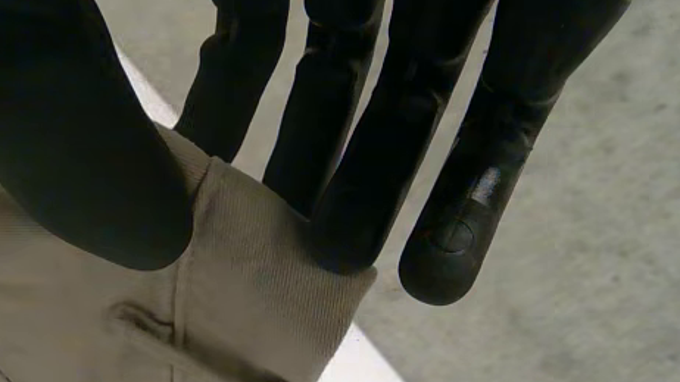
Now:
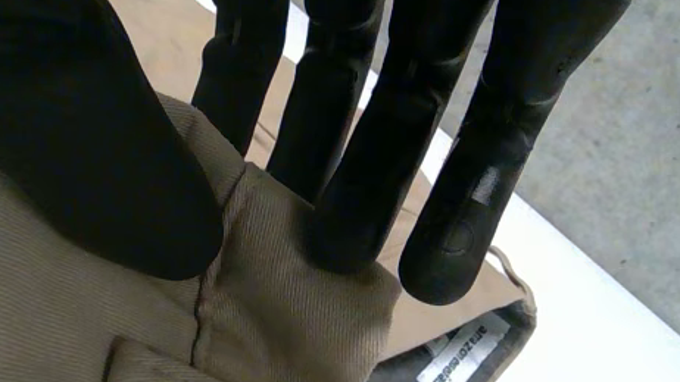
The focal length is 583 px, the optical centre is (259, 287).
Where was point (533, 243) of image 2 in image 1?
out of view
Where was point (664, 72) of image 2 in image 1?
[497, 290]
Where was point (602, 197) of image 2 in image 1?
[452, 377]
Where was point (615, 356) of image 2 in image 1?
out of view
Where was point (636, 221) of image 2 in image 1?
out of view
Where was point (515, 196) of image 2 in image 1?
[386, 364]
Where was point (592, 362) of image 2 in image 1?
out of view
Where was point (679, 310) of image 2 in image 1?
out of view
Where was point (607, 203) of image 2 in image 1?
out of view
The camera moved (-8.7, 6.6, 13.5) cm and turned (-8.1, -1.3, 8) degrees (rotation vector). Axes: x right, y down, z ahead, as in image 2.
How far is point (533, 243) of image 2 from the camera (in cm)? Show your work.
Same point in image 1: out of view, so can't triangulate
Depth: about 52.9 cm
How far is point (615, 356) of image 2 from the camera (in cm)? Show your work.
Same point in image 1: out of view, so can't triangulate
Depth: about 41.4 cm
